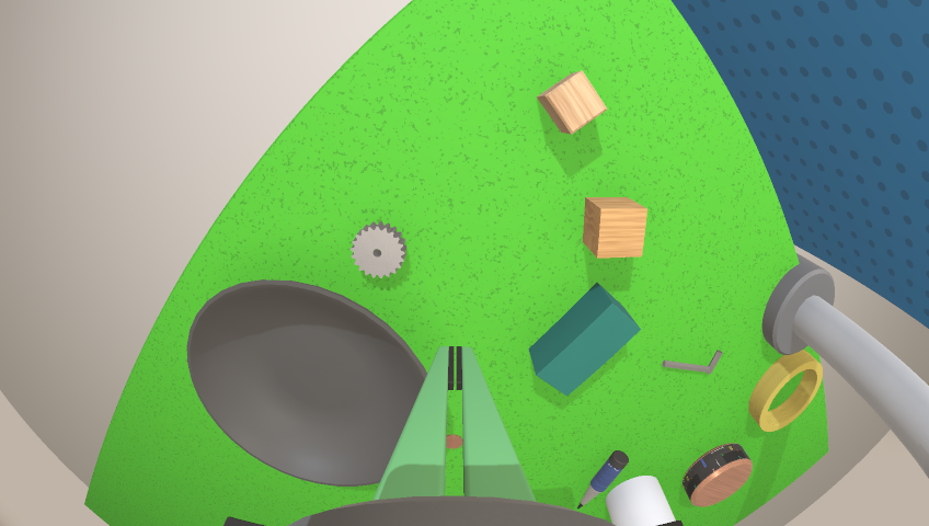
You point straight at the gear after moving 5.2 centimetres left and 1.2 centimetres up.
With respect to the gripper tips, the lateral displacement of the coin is 0.4 centimetres left.
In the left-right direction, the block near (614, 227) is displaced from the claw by 9.2 centimetres right.
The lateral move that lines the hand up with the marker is 14.2 centimetres right.
